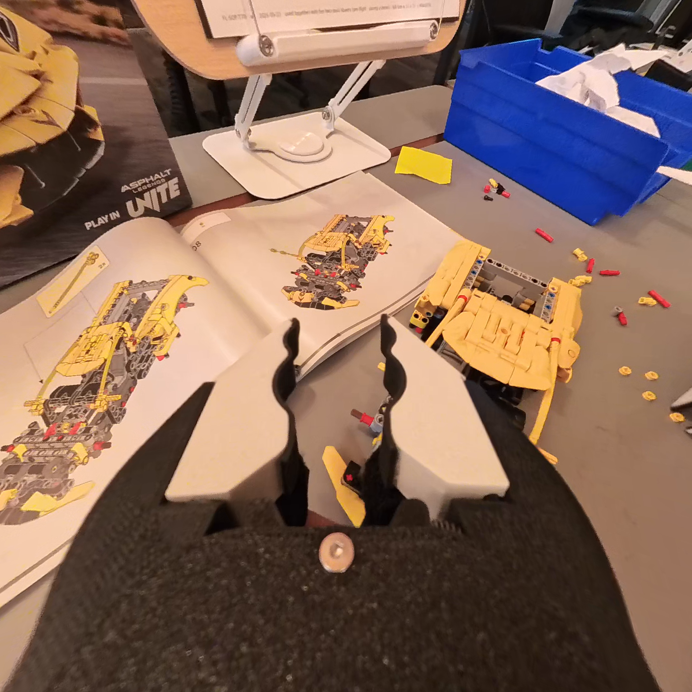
[request] Is the point at (566, 185) at a shallower depth than the point at (251, 114)?
[reply] No.
[request] Is the point at (233, 491) at a shallower depth than the point at (417, 58)?
[reply] Yes.
[request] Is the point at (25, 511) at a shallower depth than the point at (34, 377)?
[reply] Yes.
[request] Give me the depth of the point at (638, 223). [centimeters] A rough figure will do. Tell me briefly.
[reply] The depth of the point at (638, 223) is 41 centimeters.
[request] what's the real distance the point at (34, 377) to the point at (233, 491)
[centimeters] A rough figure will do. Tell me briefly.
[reply] As the crow flies, the point at (34, 377) to the point at (233, 491) is 24 centimeters.
